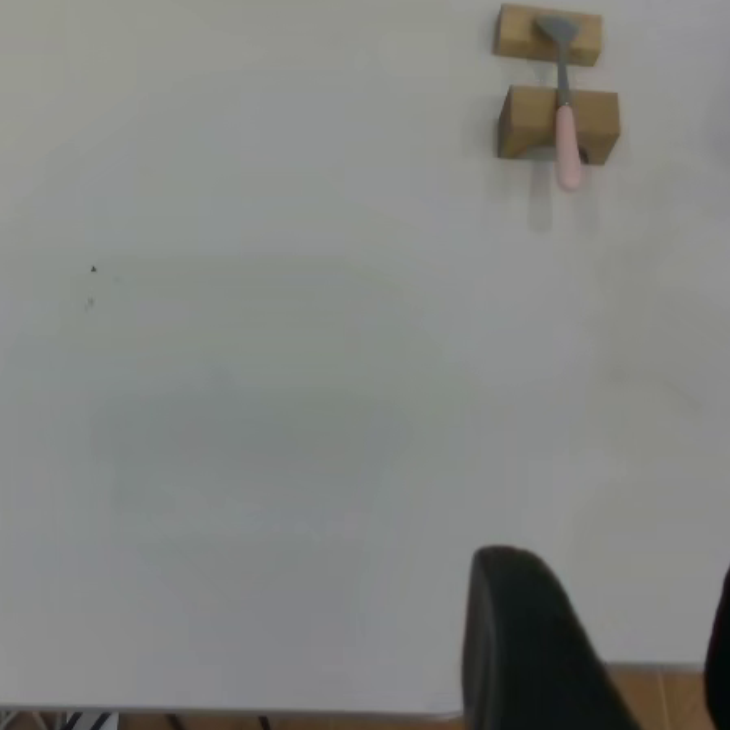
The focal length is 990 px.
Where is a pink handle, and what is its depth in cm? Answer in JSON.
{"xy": [568, 155], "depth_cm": 53.3}
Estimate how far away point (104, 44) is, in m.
0.62
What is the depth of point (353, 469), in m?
0.50
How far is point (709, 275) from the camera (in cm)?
54.3
